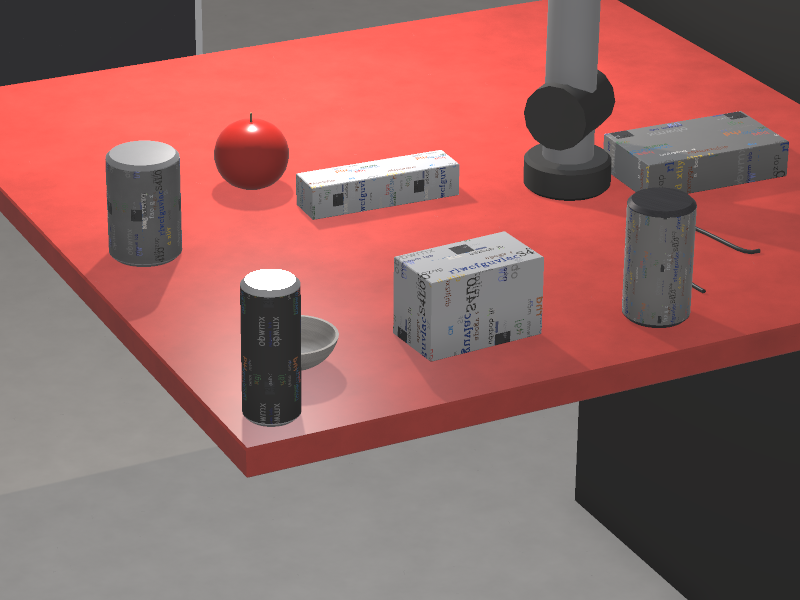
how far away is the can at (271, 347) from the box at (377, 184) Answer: about 0.51 m
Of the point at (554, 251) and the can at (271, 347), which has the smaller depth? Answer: the can at (271, 347)
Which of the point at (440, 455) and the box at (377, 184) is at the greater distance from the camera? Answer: the point at (440, 455)
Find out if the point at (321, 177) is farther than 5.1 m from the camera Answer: no
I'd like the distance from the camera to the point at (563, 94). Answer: about 2.83 m
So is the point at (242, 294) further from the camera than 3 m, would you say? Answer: no
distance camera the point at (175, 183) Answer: about 2.69 m
